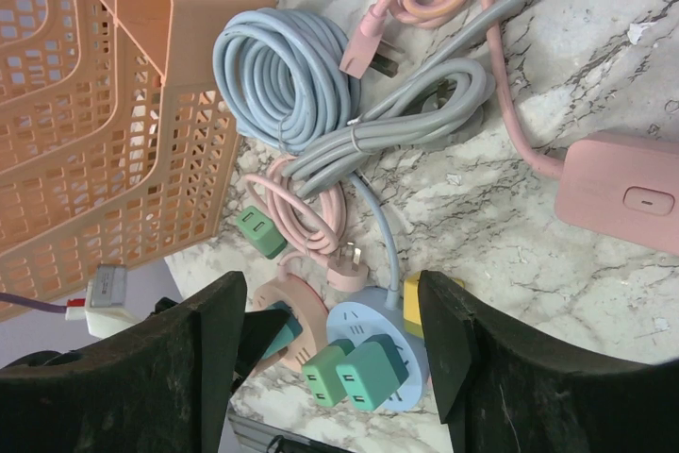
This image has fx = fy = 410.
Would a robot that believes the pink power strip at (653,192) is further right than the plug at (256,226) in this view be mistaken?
no
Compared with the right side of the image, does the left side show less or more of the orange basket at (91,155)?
more
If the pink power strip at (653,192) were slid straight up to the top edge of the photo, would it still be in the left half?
no
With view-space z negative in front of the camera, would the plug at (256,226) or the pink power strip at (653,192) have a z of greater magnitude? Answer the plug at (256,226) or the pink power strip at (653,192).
the plug
